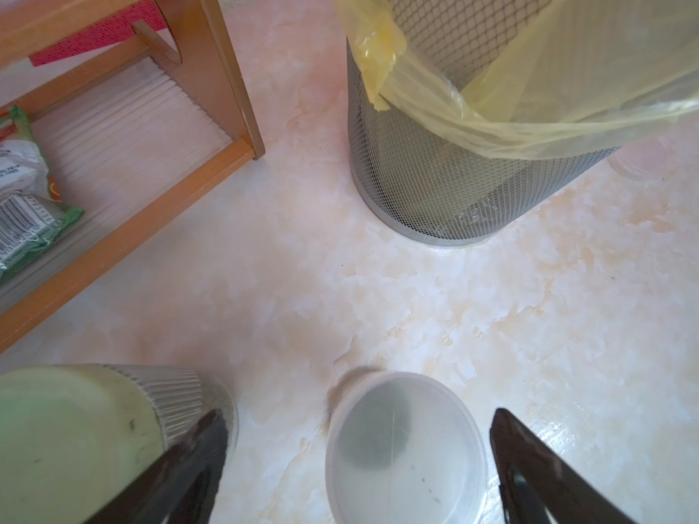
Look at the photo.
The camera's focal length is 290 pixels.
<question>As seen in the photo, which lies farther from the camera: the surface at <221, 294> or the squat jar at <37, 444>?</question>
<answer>It would be the surface at <221, 294>.</answer>
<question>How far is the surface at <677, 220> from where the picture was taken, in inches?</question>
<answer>Close to 11.7 inches.</answer>
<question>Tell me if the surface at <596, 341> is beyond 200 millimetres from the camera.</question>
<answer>Yes.</answer>
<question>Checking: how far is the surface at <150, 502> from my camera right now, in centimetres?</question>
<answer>Looks like 6.4 centimetres.</answer>
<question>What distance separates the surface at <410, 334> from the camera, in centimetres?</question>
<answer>Looks like 25.1 centimetres.</answer>
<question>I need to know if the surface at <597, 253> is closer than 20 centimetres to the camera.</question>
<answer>No.</answer>
